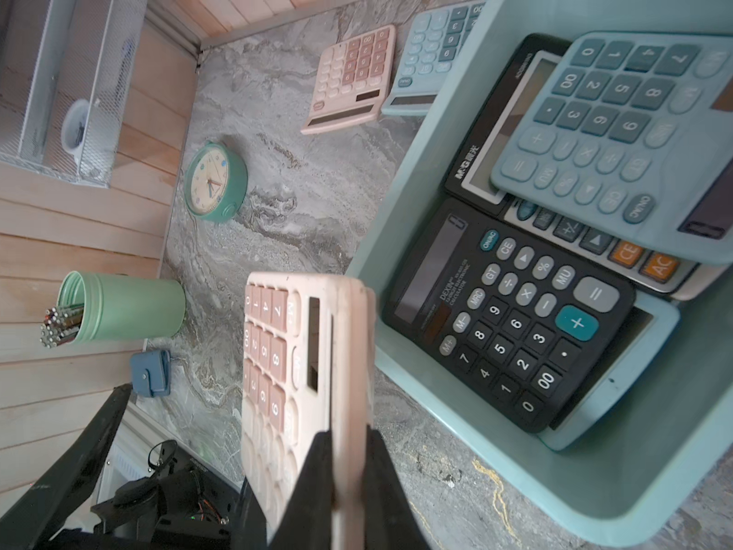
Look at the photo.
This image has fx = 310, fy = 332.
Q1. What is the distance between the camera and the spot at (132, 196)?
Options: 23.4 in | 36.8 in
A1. 23.4 in

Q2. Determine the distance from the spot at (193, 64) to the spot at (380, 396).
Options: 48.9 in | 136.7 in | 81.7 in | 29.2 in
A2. 29.2 in

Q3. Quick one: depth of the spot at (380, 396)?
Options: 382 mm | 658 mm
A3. 382 mm

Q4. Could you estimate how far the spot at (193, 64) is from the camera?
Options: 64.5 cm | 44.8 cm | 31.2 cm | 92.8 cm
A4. 64.5 cm

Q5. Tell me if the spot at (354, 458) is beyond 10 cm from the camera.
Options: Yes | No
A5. No

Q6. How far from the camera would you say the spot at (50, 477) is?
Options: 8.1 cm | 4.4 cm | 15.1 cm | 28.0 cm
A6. 15.1 cm

